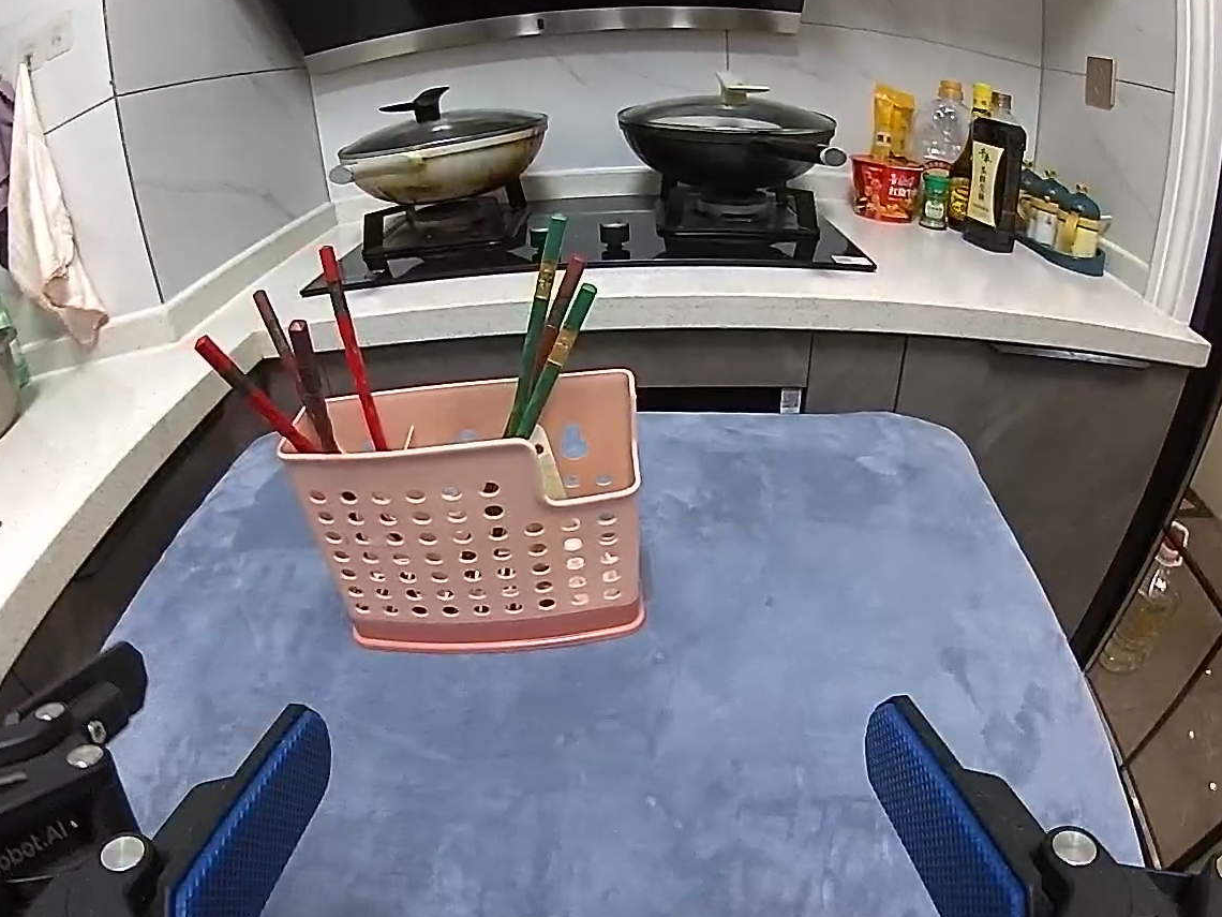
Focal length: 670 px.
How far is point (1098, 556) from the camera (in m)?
0.899
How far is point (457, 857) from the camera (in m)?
0.292
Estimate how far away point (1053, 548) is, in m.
0.892
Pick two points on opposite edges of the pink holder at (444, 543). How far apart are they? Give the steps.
Actual span ≈ 15.8 cm
Edges: (453, 384), (476, 651)
Span in the image = √((476 - 453)² + (651 - 384)²) = 268 px
